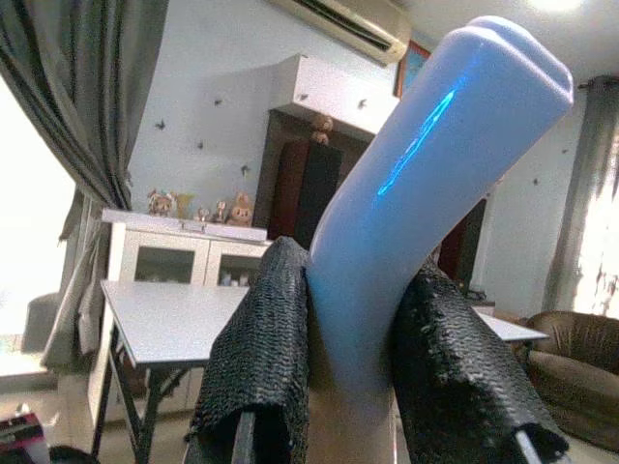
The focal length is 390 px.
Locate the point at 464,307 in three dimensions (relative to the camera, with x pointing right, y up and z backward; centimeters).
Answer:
(2.7, -1.4, -6.9)

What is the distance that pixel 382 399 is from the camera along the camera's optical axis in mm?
81

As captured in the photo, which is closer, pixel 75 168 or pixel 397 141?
pixel 397 141

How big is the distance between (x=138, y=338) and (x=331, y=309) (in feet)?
2.876

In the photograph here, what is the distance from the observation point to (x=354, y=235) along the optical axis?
0.072m

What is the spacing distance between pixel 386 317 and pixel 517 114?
0.140 feet

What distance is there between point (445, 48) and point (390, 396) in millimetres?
68

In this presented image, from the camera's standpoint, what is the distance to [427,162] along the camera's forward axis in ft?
0.223

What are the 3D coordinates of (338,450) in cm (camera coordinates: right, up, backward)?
(0.6, -4.7, -8.4)

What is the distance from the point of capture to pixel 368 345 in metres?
0.076

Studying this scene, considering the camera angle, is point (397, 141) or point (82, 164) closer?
point (397, 141)

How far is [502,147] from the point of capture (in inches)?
2.70

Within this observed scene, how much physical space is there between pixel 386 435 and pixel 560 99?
0.074 m

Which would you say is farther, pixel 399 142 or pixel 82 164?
pixel 82 164

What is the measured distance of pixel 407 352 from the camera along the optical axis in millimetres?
68

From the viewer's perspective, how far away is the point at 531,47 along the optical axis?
0.224ft

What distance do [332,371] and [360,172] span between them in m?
0.040

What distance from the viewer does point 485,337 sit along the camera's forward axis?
63mm

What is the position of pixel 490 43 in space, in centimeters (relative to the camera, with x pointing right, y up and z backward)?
(3.0, 3.1, -6.4)

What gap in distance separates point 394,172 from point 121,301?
3.528ft

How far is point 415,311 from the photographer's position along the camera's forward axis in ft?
0.230
